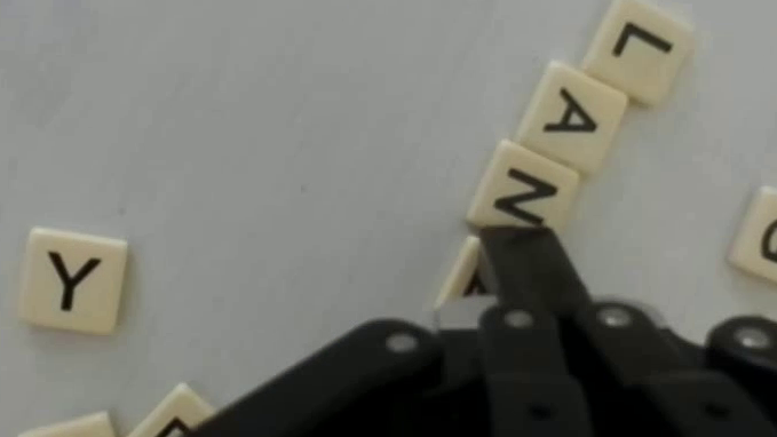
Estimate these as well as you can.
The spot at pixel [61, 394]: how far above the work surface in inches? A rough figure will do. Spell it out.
zero inches
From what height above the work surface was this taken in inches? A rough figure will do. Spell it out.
seven inches
